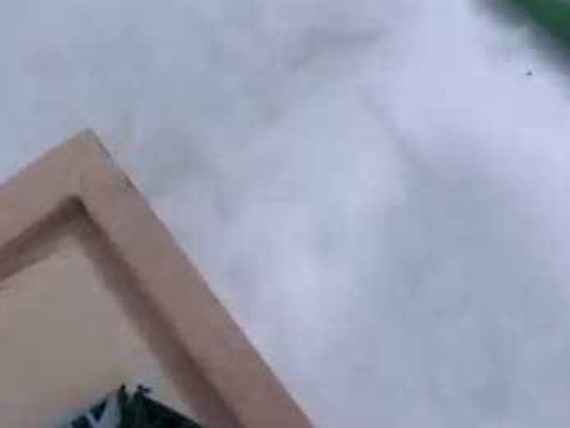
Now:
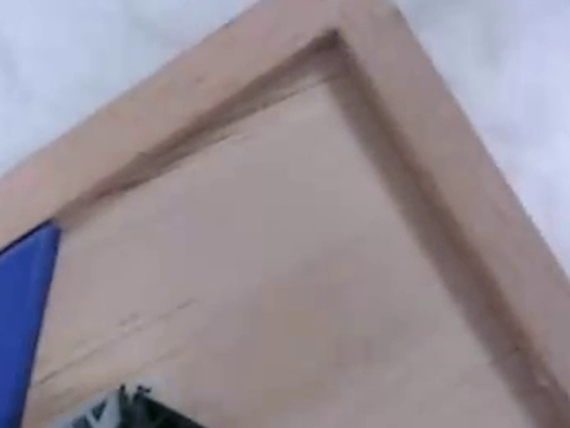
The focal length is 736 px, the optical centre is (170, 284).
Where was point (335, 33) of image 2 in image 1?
[77, 201]
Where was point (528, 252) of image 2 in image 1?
[253, 375]
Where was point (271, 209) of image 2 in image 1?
[38, 352]
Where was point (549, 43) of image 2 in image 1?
[264, 200]
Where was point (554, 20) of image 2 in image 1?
[266, 181]
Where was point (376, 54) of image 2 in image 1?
[112, 216]
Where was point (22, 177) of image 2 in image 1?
out of view
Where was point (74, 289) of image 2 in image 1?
out of view
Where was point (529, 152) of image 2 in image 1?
[258, 290]
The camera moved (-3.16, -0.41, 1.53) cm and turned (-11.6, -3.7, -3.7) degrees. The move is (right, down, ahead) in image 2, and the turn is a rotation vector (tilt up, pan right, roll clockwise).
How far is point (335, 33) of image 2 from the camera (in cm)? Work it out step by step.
Match in image 1: (77, 201)
Lens distortion: small
With the camera's turn undone = (77, 201) rotated by (11.6, 3.7, 3.7) degrees = (133, 41)
Disparity in x = 133 − 335 = -202 px
Pixels from centre = 133 − 170 = -37 px
Depth = (focal length × move right − pixels from centre × move ahead) / disparity = (736 × (-3.16) − (-37) × 1.53) / (-202) = (-2325.76 − (-56.61)) / (-202) = -2269.15 / (-202) = 11.2 cm
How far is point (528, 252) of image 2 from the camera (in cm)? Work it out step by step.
Match in image 1: (253, 375)
Lens distortion: small
With the camera's turn undone = (253, 375) rotated by (11.6, 3.7, 3.7) degrees = (300, 232)
Disparity in x = 300 − 528 = -228 px
Pixels from centre = 300 − 170 = 130 px
Depth = (focal length × move right − pixels from centre × move ahead) / disparity = (736 × (-3.16) − 130 × 1.53) / (-228) = (-2325.76 − 198.9) / (-228) = -2524.66 / (-228) = 11.1 cm
